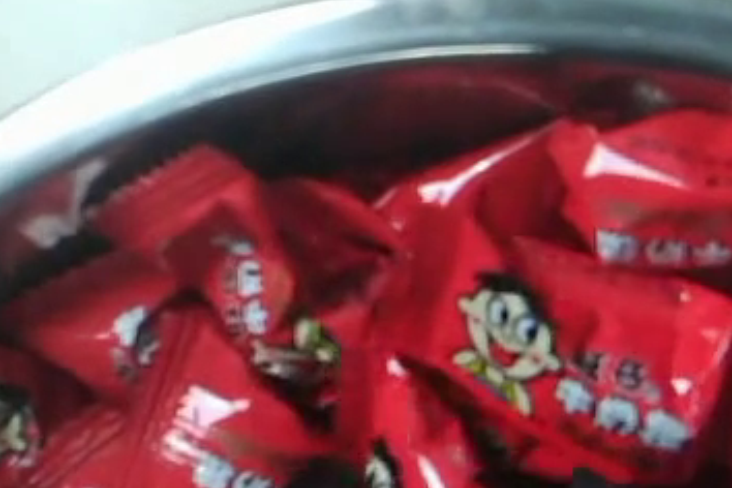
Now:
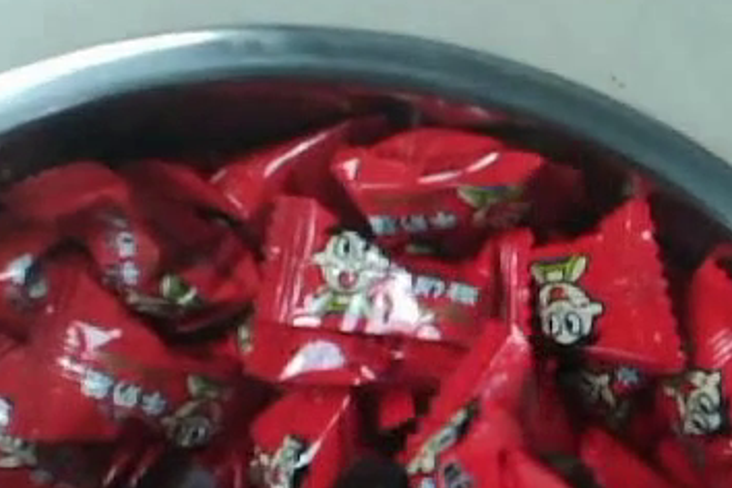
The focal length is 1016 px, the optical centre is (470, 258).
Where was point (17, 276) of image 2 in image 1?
[125, 333]
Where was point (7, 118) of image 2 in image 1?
[114, 123]
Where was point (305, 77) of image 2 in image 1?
[507, 57]
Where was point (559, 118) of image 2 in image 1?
out of view
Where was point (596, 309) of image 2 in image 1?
out of view
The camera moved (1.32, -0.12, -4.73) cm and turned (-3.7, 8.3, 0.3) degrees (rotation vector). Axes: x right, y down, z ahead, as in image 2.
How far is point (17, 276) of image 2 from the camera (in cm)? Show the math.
In image 1: (125, 333)
Lens distortion: small
Without the rotation = (125, 333) rotated by (3.7, -8.3, -0.3) degrees = (-47, 272)
Parallax in x = -47 - 17 = -64 px
Pixels from centre = -47 - 470 = -517 px
Depth = (focal length * move right - pixels from centre * move ahead) / parallax = (1016 * 1.32 - (-517) * (-4.73)) / (-64) = (1341.12 - 2445.41) / (-64) = -1104.29 / (-64) = 17.3 cm
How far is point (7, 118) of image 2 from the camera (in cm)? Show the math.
In image 1: (114, 123)
Lens distortion: small
Without the rotation = (114, 123) rotated by (3.7, -8.3, -0.3) degrees = (-68, 47)
Parallax in x = -68 - 7 = -75 px
Pixels from centre = -68 - 470 = -538 px
Depth = (focal length * move right - pixels from centre * move ahead) / parallax = (1016 * 1.32 - (-538) * (-4.73)) / (-75) = (1341.12 - 2544.74) / (-75) = -1203.62 / (-75) = 16.0 cm
